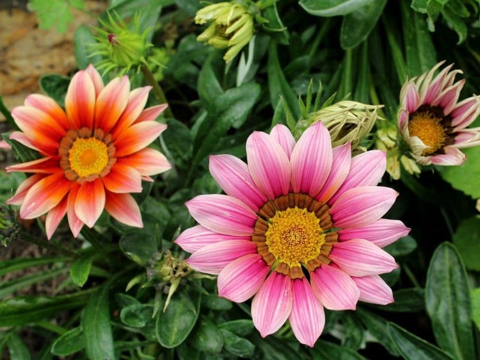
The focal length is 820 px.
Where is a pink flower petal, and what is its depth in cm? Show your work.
Pixel: (311, 160)
Edge pixels: (305, 193), (319, 121)
Size in the image = √((319 − 305)² + (193 − 121)²) = 73 px
True size ≈ 2.5 cm
Distance from the camera = focal length × true size / size in the image = 820 × 2.5 / 73 = 28.1 cm
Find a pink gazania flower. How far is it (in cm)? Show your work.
Pixel: (296, 230)
Edge pixels: (186, 230), (409, 230)
Size in the image = 409 − 186 = 223 px
True size ≈ 7.6 cm
Distance from the camera = focal length × true size / size in the image = 820 × 7.6 / 223 = 27.9 cm
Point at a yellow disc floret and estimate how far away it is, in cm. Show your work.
Pixel: (294, 236)
Edge pixels: (272, 217), (317, 255)
Size in the image = √((317 − 272)² + (255 − 217)²) = 59 px
True size ≈ 2.1 cm
Distance from the camera = focal length × true size / size in the image = 820 × 2.1 / 59 = 29.2 cm
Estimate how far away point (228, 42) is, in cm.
32.4
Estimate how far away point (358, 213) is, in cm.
27.7
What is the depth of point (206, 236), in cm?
28.0
